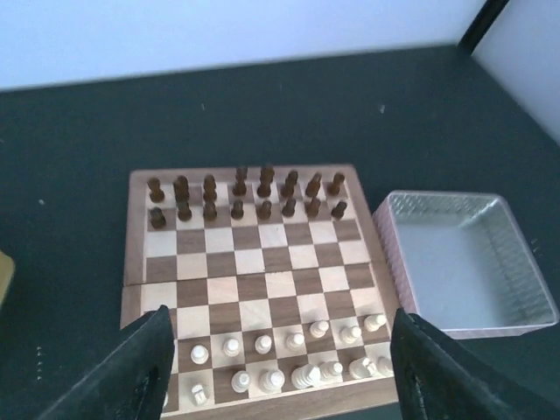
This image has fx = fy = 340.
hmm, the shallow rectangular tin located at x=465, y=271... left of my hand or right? right
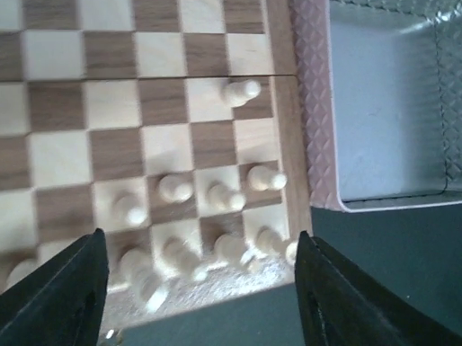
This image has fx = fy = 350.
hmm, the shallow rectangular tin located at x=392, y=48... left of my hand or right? right
